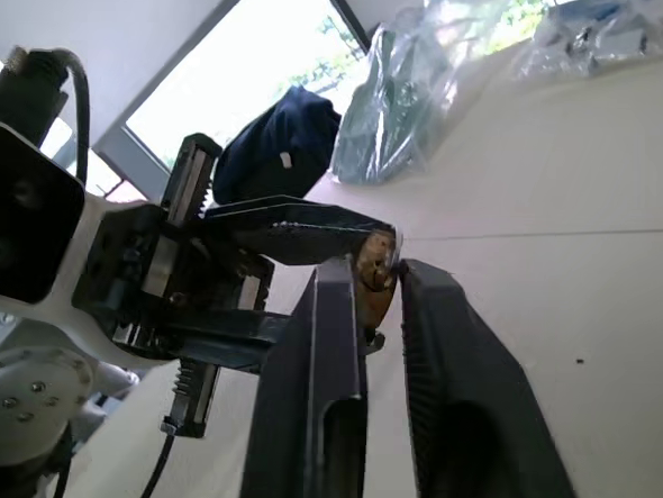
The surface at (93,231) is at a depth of 14 cm.
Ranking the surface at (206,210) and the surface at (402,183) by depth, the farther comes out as the surface at (402,183).
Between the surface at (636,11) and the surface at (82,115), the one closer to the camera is the surface at (82,115).
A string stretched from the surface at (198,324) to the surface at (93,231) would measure 5 cm.
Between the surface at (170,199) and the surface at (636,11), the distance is 40 cm.
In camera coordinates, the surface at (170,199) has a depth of 16 cm.
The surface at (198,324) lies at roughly 14 cm from the camera.
